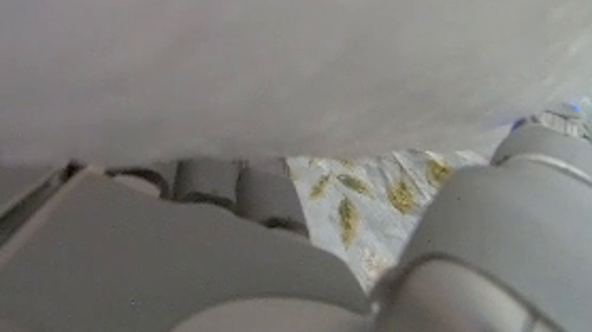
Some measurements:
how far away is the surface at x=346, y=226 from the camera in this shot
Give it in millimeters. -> The camera is 530 millimeters from the surface at x=346, y=226.
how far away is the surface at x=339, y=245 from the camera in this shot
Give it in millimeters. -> The camera is 525 millimeters from the surface at x=339, y=245.
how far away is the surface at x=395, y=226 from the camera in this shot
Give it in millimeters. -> The camera is 512 millimeters from the surface at x=395, y=226.
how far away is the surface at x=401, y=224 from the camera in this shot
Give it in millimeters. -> The camera is 511 millimeters from the surface at x=401, y=224.
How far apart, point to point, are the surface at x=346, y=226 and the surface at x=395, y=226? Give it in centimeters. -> Estimated: 5.1 centimeters.
